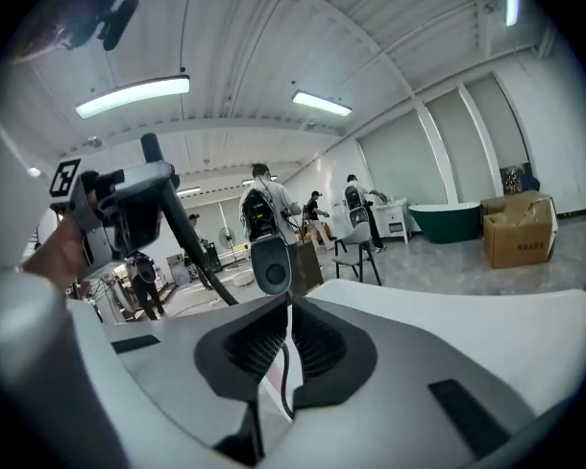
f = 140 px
The point at column 256, row 143 is how far from the camera?
a) 0.74 m
b) 1.47 m
c) 2.90 m
c)
How far is it from the point at column 236, row 293 over to the point at column 264, row 136?
a) 3.31 m
b) 2.20 m
a)
Which is further off, the point at column 398, row 199 or the point at column 319, row 168?
a) the point at column 398, row 199
b) the point at column 319, row 168
b)
Please identify which of the point at column 422, row 269 and the point at column 264, row 136 is nearest the camera.
a) the point at column 422, row 269
b) the point at column 264, row 136
a)
Estimate how far from the lens the point at column 394, row 196 is.
a) 4.91 m
b) 2.93 m
c) 1.75 m
d) 8.23 m
b)
What's the z-distance of the point at column 236, row 293 from the camera?
a) 2.67 m
b) 1.43 m
c) 0.41 m
d) 0.76 m
a)
How far is it from the point at column 319, row 168 over to the point at column 394, row 196?
a) 2.42 m
b) 5.25 m
c) 3.57 m
a)
